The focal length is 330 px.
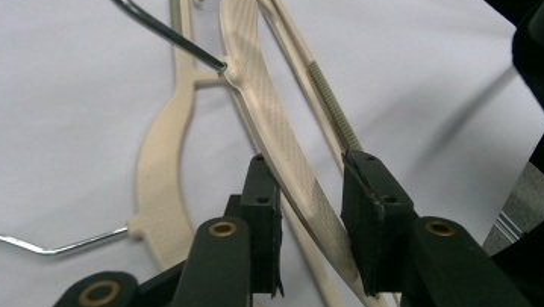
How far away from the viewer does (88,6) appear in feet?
0.623

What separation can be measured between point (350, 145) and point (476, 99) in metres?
0.161

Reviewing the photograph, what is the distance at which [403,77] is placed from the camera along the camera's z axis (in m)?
0.261

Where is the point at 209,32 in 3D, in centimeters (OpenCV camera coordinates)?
(-4.0, -7.8, 21.2)

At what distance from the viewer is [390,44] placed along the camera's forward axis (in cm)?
27.9

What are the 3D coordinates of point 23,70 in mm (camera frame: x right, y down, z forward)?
(-117, -39, 157)

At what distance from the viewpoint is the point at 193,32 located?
0.208 m

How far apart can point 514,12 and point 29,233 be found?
1.824ft

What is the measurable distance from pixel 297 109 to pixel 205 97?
0.184 ft

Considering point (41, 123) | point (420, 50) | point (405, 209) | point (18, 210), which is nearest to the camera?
point (405, 209)

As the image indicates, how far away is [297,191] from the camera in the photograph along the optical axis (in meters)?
0.088

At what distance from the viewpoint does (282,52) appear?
0.740ft

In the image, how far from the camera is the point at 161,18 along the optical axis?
0.204 meters

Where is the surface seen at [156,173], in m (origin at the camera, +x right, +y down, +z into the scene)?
(-0.052, 0.009, 0.150)

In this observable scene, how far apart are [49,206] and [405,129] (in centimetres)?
21.0

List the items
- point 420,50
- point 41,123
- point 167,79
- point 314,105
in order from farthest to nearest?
point 420,50 > point 314,105 > point 167,79 > point 41,123

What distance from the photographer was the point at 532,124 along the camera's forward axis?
29.3 centimetres

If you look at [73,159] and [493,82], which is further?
[493,82]

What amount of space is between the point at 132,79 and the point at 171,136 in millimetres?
42

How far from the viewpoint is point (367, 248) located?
3.16 inches

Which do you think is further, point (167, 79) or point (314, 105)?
point (314, 105)

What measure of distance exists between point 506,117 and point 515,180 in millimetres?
71

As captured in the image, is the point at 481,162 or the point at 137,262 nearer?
the point at 137,262
